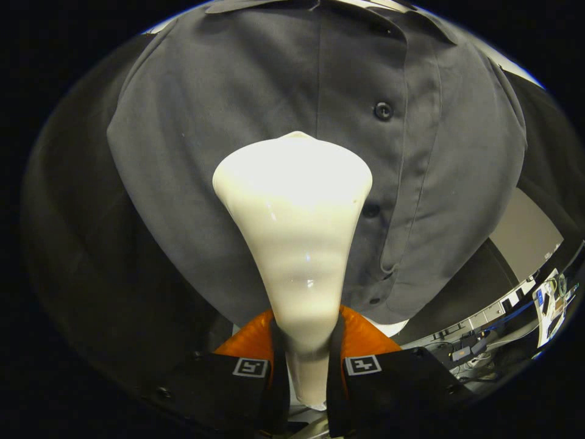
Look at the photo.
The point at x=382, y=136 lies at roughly 125 millimeters from the camera.
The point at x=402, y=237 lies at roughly 190 millimeters from the camera.
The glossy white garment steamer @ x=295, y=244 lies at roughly 108 millimeters from the camera.
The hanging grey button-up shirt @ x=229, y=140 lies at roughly 126 millimeters from the camera.
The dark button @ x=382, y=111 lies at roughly 114 millimeters from the camera.
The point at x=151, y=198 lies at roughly 140 millimeters from the camera.
